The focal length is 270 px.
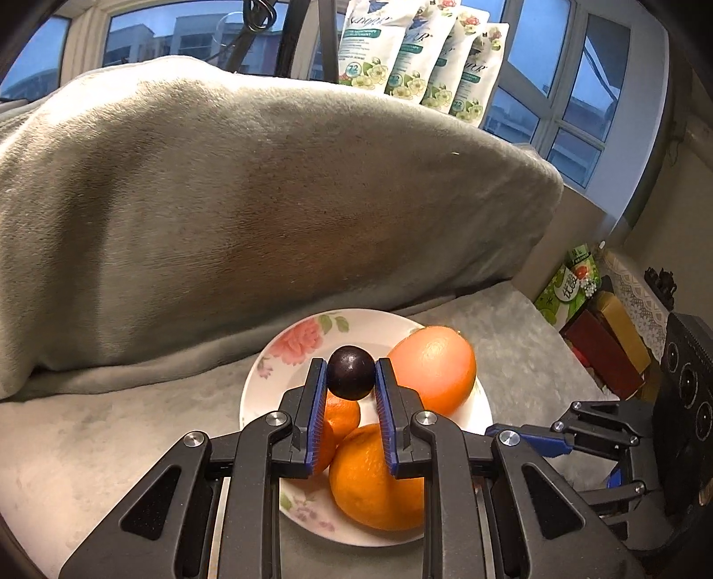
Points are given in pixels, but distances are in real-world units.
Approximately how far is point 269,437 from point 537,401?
0.918 ft

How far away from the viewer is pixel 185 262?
5.03 inches

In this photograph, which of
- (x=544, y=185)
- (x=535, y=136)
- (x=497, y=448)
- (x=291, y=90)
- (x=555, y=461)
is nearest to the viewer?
(x=497, y=448)

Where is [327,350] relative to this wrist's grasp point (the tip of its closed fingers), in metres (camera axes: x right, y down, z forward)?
(-0.018, 0.008, 0.079)

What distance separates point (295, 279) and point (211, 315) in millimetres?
65

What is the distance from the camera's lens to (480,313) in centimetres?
30.6

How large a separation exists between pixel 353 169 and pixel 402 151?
37mm

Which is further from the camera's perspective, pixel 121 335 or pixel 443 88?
pixel 443 88

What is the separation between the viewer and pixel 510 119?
1120mm

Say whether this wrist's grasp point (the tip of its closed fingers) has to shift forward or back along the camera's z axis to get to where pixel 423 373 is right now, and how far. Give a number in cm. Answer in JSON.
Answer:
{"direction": "forward", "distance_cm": 2.7}

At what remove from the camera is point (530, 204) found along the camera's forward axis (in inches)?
10.68

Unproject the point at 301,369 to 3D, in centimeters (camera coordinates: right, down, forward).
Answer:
(-3.6, 5.4, 19.2)

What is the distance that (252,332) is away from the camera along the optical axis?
0.683ft

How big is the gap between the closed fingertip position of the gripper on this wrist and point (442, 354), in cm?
6.4

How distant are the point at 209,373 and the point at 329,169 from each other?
0.169 meters

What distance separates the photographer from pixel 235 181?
0.113 meters

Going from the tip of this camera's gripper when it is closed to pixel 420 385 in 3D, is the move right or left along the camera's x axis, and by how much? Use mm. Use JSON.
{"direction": "right", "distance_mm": 42}

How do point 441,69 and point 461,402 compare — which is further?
point 441,69

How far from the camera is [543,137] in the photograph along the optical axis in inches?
49.27

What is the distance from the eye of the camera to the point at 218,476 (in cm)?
6.4

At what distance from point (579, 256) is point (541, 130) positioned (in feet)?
4.557

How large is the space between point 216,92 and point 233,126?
0.021 metres

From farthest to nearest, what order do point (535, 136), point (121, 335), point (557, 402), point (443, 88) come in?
point (535, 136) > point (443, 88) > point (557, 402) > point (121, 335)

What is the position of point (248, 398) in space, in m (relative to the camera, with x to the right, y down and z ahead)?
(-0.063, 0.063, 0.153)

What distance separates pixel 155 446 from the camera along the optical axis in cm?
13.1

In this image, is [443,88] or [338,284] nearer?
[338,284]

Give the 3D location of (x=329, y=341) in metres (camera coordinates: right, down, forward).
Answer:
(-0.017, 0.036, 0.212)
